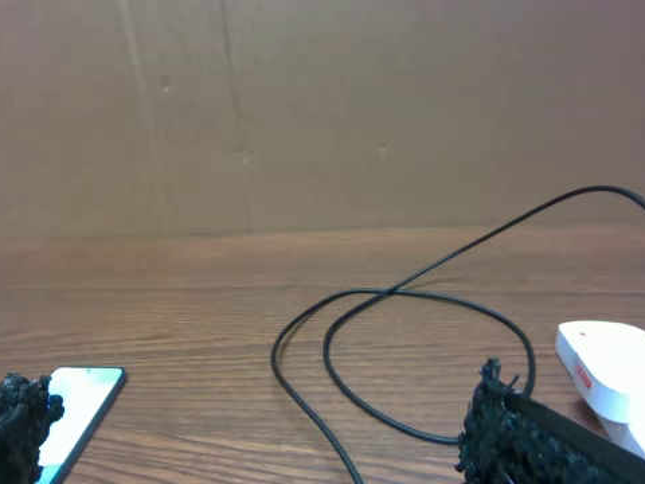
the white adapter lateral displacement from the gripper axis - Right: 0.218 m
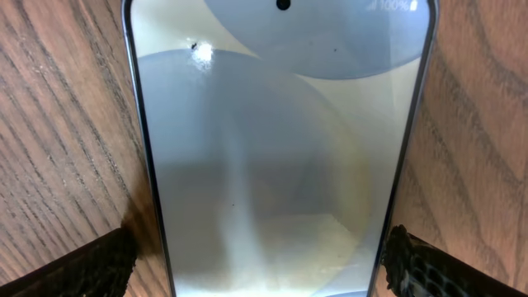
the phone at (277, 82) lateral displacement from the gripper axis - Right: 0.004 m
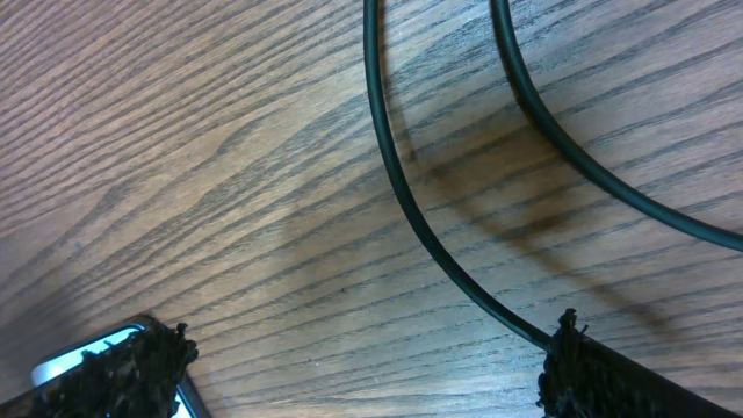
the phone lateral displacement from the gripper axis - Left: 0.162 m
